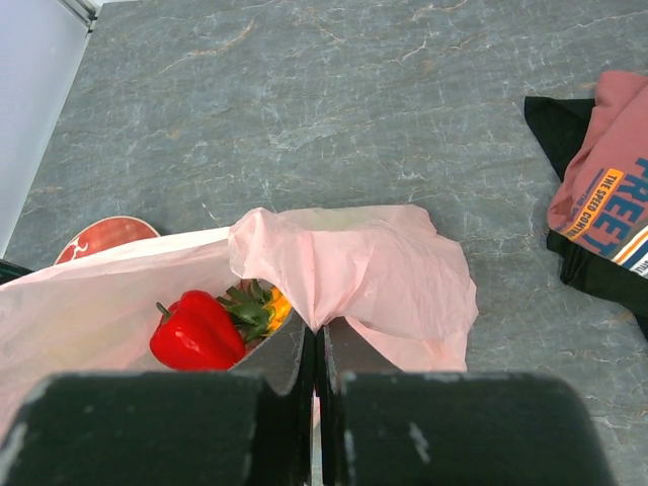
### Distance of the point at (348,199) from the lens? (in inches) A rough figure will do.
approximately 20 in

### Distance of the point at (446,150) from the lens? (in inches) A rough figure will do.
approximately 19 in

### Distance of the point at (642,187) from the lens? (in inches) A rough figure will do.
approximately 14 in

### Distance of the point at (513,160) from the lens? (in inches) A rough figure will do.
approximately 18 in

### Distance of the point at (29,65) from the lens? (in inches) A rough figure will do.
approximately 28 in

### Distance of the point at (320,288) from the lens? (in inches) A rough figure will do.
approximately 5 in

